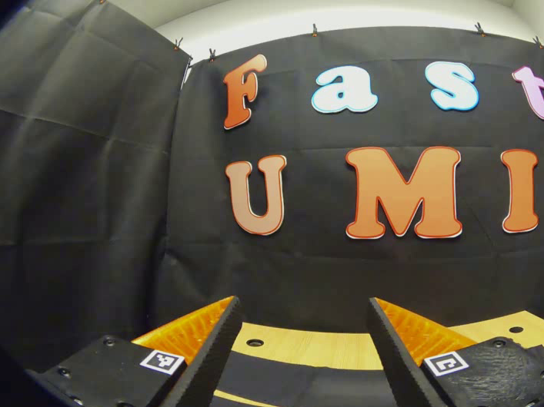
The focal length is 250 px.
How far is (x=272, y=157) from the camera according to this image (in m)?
0.892

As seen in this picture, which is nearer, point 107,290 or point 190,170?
point 107,290

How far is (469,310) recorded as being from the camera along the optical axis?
0.572 metres

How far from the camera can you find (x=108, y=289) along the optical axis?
0.747m

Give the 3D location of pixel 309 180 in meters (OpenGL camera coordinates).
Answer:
(0.126, 0.086, -0.814)

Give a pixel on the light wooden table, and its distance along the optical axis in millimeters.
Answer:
(322, 348), 682 millimeters

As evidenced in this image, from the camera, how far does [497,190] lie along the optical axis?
1.820ft

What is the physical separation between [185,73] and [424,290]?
158.4 cm

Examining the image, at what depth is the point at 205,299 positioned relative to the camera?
3.277ft

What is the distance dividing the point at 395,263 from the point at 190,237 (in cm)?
82.2

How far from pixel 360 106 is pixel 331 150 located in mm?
217

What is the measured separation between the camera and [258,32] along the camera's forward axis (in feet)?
3.211

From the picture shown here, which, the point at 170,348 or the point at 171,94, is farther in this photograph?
the point at 171,94

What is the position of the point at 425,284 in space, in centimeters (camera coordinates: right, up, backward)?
(48.5, -30.7, -64.1)

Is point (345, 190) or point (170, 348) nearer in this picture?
point (170, 348)

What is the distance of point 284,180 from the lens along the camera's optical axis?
2.811 feet

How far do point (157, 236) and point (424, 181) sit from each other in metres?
1.074

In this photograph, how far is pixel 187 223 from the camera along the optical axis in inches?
40.95
